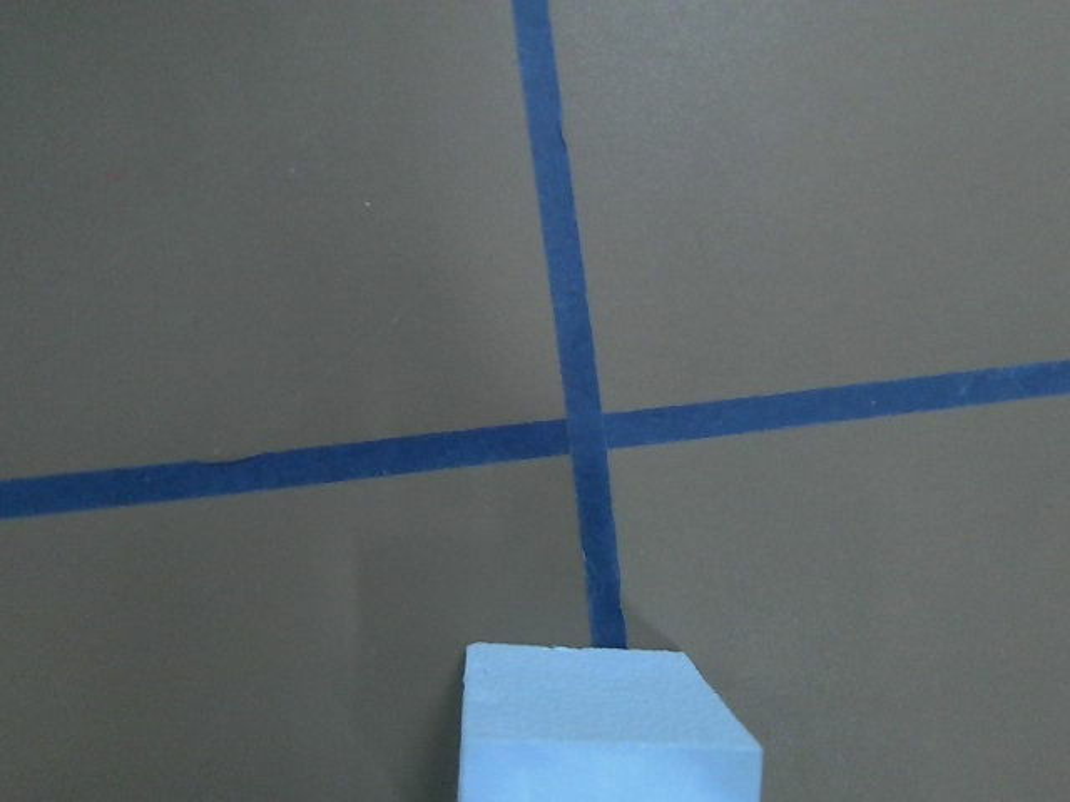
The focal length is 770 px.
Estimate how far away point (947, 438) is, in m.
0.219
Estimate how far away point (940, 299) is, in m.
0.219
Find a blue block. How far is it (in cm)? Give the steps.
Pixel: (562, 725)
Edges: (462, 722), (738, 722)
Size in the image = 738 − 462 = 276 px
Real size ≈ 5.7 cm
Distance from the camera = focal length × real size ÷ size in the image = 770 × 5.7 ÷ 276 = 15.9 cm
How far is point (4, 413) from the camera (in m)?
0.199
